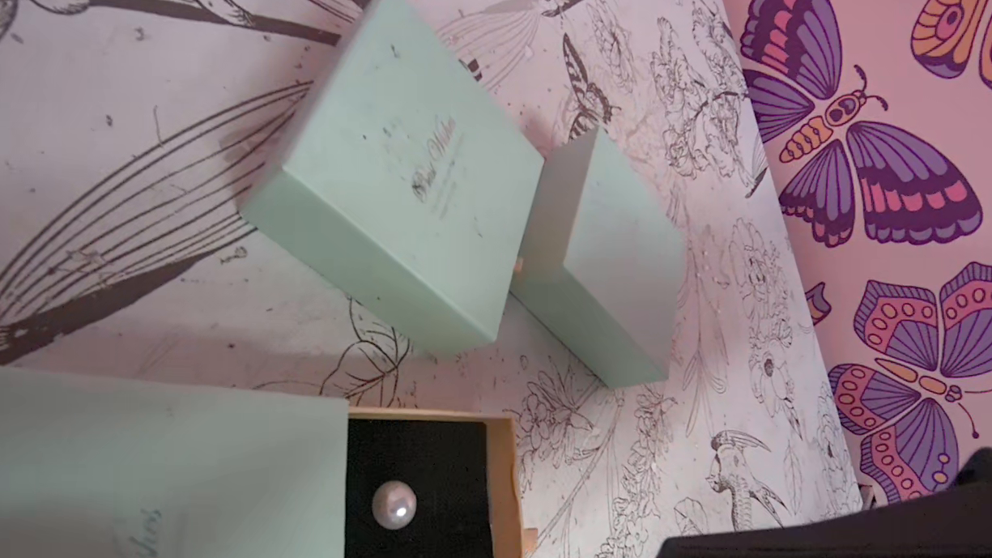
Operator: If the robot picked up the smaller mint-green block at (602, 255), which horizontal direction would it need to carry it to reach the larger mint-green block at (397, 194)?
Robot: left
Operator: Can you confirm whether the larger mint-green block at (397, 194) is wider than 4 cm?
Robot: yes
